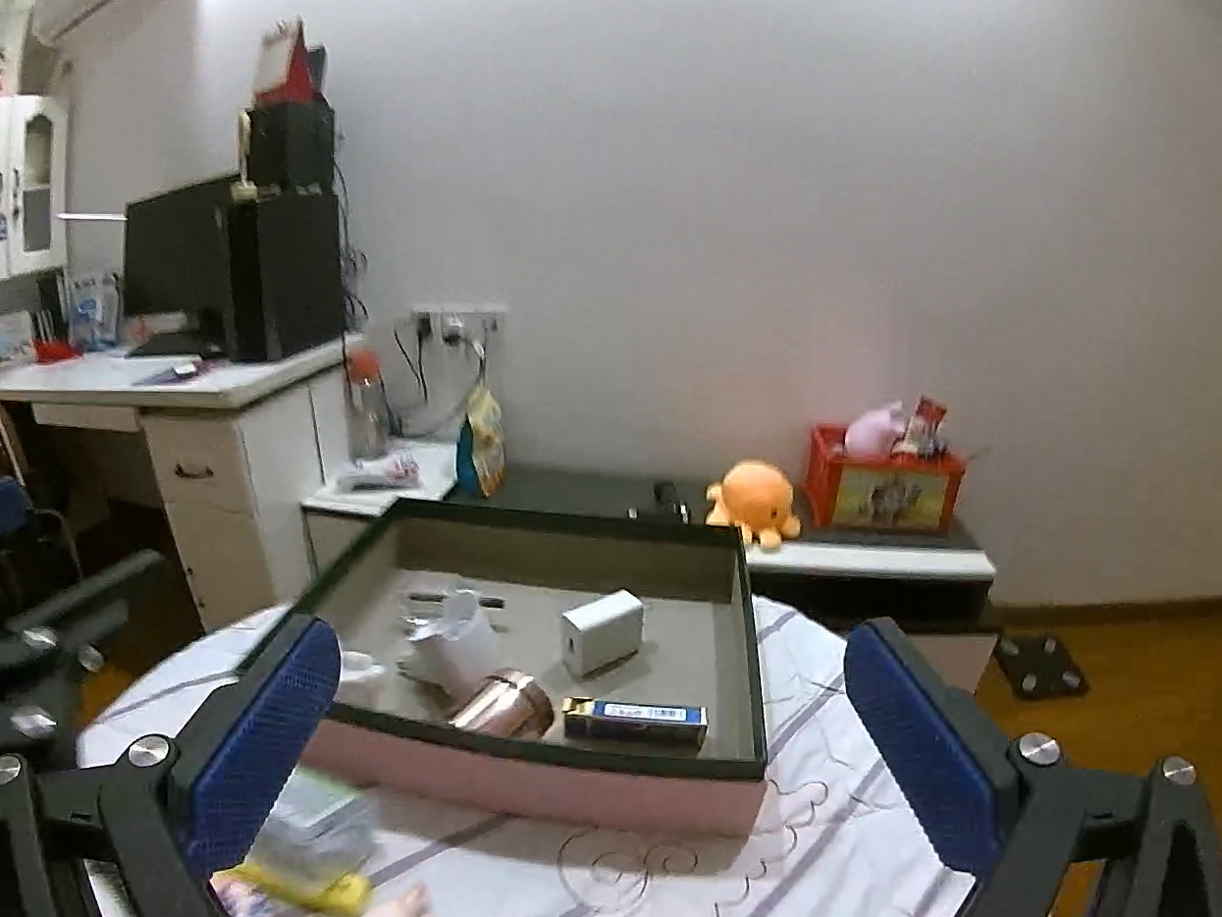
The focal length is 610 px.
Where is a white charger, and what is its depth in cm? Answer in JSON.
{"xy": [602, 630], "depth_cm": 36.5}
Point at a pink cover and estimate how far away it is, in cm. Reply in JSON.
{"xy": [509, 785], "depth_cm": 25.9}
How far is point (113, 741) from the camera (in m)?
0.259
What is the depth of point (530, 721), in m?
0.292
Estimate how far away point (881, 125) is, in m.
1.099
